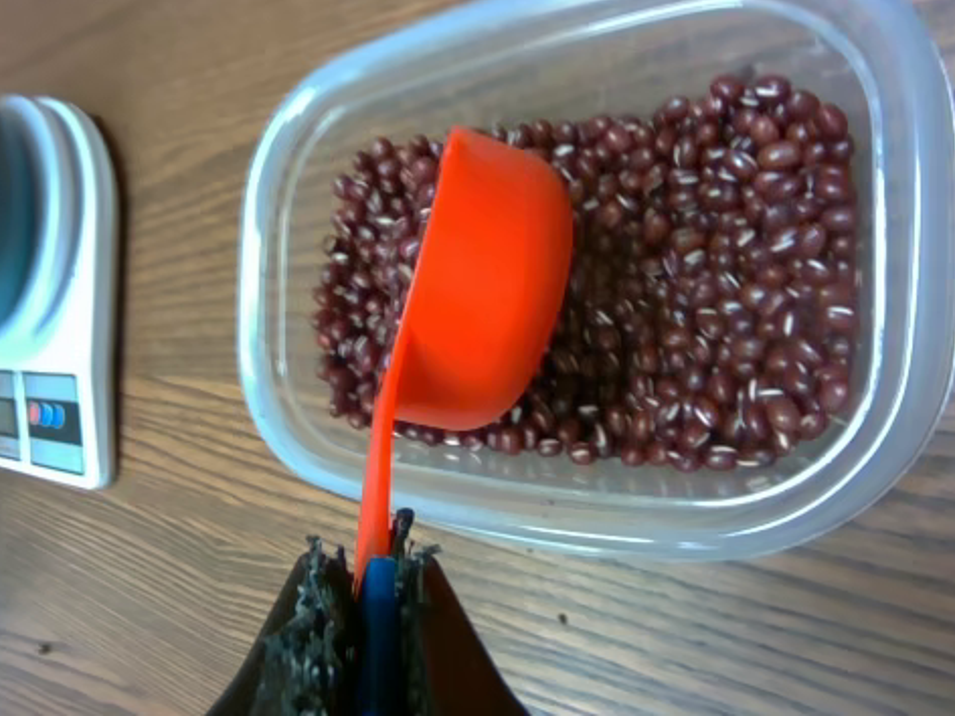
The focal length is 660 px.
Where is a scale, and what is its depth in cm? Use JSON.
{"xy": [41, 363], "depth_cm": 36.7}
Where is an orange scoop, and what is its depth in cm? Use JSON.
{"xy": [486, 292], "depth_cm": 13.2}
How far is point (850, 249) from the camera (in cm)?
13.2
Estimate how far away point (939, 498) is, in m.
0.15
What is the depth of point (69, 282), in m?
0.35
